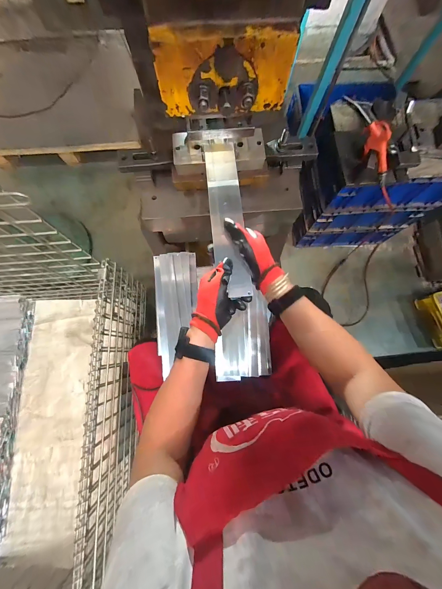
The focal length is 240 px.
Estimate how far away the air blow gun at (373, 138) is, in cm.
66.0
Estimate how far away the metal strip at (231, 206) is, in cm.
45.2
